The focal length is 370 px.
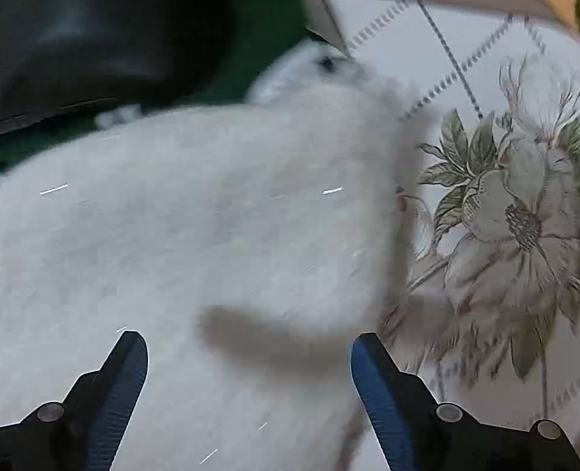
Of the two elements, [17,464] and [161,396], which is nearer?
[17,464]

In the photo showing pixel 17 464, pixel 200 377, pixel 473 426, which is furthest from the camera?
pixel 200 377

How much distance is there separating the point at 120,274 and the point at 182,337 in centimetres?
3.9

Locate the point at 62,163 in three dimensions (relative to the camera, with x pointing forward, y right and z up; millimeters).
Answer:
(157, -114, 37)

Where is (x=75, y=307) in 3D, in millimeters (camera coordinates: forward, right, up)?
(145, -97, -33)

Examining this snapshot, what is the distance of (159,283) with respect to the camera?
0.138 metres

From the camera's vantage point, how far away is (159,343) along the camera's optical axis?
0.136 metres

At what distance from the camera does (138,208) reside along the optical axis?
0.143 meters

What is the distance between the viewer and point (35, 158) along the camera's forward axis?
16.4cm

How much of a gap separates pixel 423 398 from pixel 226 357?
0.244ft

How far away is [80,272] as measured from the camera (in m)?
0.146

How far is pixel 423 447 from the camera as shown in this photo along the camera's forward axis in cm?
6.7

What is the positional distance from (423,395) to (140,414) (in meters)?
0.116

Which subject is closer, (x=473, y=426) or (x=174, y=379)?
(x=473, y=426)

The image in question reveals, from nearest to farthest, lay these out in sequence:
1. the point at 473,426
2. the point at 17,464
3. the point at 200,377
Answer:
the point at 17,464, the point at 473,426, the point at 200,377

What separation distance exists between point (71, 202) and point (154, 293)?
6.5cm

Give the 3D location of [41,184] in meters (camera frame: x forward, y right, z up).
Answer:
(0.159, -0.129, 0.027)

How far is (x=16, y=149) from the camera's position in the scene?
163mm

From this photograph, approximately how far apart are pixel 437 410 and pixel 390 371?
19 mm

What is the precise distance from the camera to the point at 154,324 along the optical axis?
13.7 cm

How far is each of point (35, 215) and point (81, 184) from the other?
0.038m

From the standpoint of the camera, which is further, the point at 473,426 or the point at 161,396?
the point at 161,396

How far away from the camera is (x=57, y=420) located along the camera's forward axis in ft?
0.207
